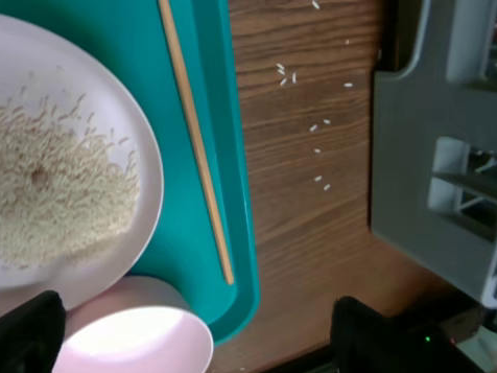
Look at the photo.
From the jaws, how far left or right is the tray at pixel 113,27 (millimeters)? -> 46 millimeters left
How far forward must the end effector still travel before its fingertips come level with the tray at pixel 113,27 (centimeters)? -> about 13.2 centimeters
